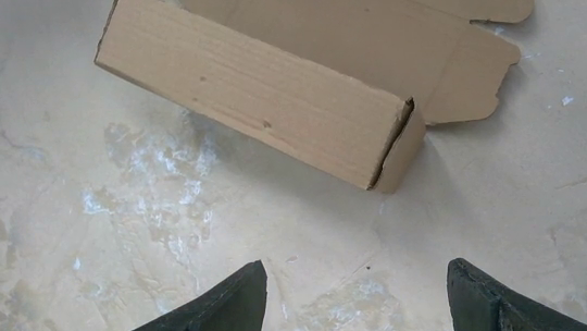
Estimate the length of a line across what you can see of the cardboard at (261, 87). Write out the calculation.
True size ≈ 4.7 cm
Endpoints: (244, 131), (277, 48)
Size in the image = √((277 - 244)² + (131 - 48)²) = 89 px
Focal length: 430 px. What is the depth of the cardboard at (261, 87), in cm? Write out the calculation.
Distance from the camera = focal length × true size / size in the image = 430 × 4.7 / 89 = 22.7 cm
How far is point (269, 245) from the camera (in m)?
0.310
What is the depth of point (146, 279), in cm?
31.7
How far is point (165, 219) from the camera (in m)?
0.321
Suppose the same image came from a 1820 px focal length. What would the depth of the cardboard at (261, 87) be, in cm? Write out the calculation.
Distance from the camera = focal length × true size / size in the image = 1820 × 4.7 / 89 = 96.1 cm
